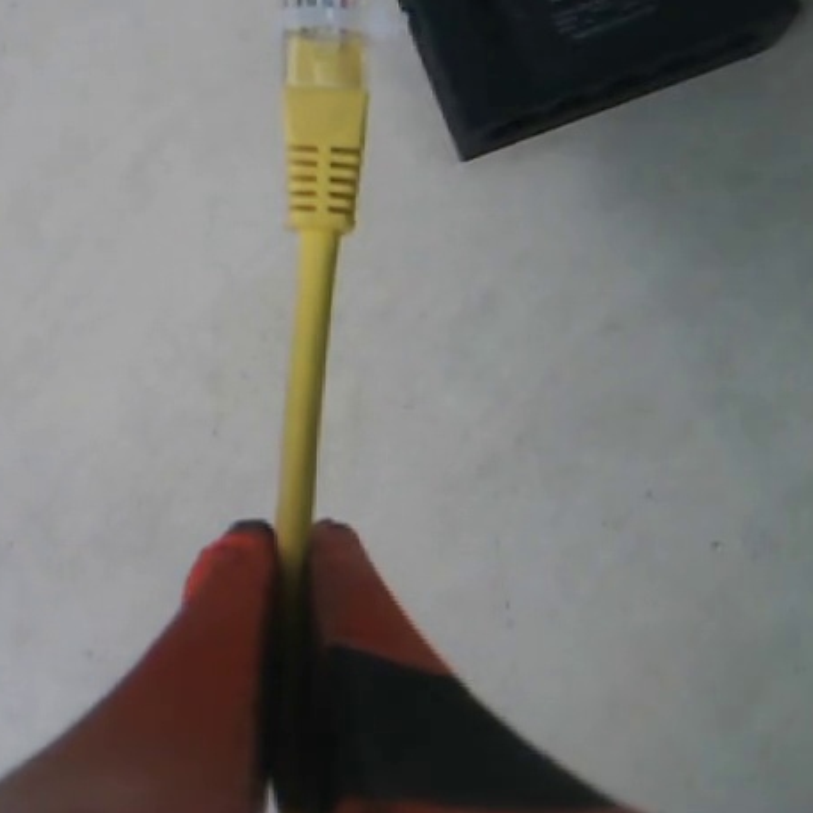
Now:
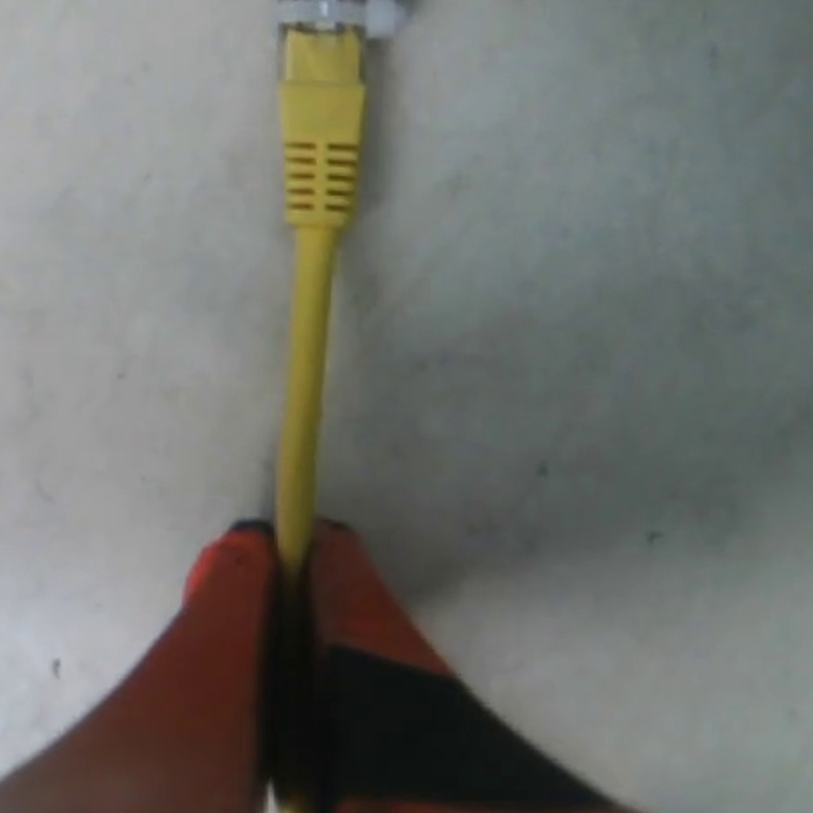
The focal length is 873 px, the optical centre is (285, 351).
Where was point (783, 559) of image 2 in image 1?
[790, 571]
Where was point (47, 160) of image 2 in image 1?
[384, 288]
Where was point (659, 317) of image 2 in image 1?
[724, 418]
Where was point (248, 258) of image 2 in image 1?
[488, 353]
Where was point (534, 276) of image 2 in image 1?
[652, 385]
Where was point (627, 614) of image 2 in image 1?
[692, 590]
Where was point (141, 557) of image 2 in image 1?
[405, 513]
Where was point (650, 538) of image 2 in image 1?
[709, 546]
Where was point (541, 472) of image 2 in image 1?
[647, 498]
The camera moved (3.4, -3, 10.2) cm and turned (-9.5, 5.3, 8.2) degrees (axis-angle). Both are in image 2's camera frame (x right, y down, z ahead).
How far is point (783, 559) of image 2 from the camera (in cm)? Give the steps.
In image 1: (790, 571)
Lens distortion: small
With the camera's turn undone = (790, 571) rotated by (9.5, -5.3, -8.2) degrees = (693, 353)
Parallax in y = 353 - 559 = -206 px
Pixels from centre = 353 - 351 = 2 px
Depth = (focal length * move down - pixels from centre * move ahead) / parallax = (873 * (-3) - 2 * 10.2) / (-206) = (-2619 - 20.4) / (-206) = -2639.4 / (-206) = 12.8 cm
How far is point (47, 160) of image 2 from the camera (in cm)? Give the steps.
In image 1: (384, 288)
Lens distortion: small
With the camera's turn undone = (384, 288) rotated by (9.5, -5.3, -8.2) degrees = (284, 132)
Parallax in x = 284 - 47 = 237 px
Pixels from centre = 284 - 285 = -1 px
Depth = (focal length * move right - pixels from centre * move ahead) / parallax = (873 * 3.4 - (-1) * 10.2) / 237 = (2968.2 - (-10.2)) / 237 = 2978.4 / 237 = 12.6 cm
